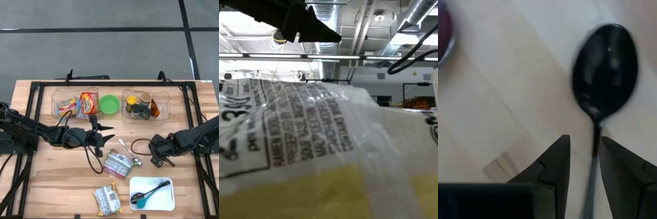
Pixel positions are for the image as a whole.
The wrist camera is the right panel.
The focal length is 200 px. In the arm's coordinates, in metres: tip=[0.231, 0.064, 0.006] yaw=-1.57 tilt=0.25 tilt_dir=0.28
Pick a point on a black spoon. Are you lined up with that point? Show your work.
Black spoon: pixel (606, 61)
Where the gripper would land: (586, 135)
Error right in the picture ≈ 0.010 m
Error up in the picture ≈ 0.045 m
Picture right, in the arm's axes = (cos(yaw), sin(yaw)) = (cos(-1.57), sin(-1.57)) = (0.001, -1.000)
Picture up, in the arm's axes = (-sin(yaw), cos(yaw)) = (1.000, 0.001)
Move = error right · picture right + error up · picture up = 0.010 · (0.001, -1.000) + 0.045 · (1.000, 0.001) = (0.045, -0.010) m
New position = tip + move = (0.231, 0.064) + (0.045, -0.010) = (0.276, 0.054) m
Distance to move = √(0.045² + (-0.010)²) = 0.046 m
Lined up (within 0.02 m)? 0.046 ≥ 0.02, so no
